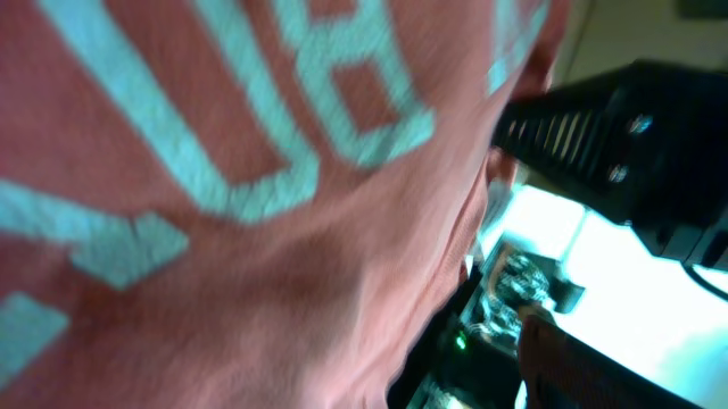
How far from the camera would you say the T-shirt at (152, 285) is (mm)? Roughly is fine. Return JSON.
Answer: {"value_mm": 69}
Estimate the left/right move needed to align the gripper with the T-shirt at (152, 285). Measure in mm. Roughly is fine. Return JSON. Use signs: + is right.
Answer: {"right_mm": -39}
